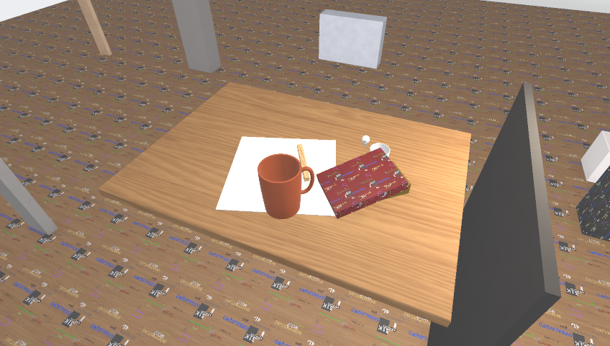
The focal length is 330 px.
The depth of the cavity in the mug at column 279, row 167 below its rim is 12.5 cm.
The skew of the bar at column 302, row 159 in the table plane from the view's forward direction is 8 deg.
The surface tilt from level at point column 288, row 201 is 87 deg.
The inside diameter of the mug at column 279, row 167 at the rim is 9.1 cm.
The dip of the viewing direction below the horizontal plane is 43 deg.
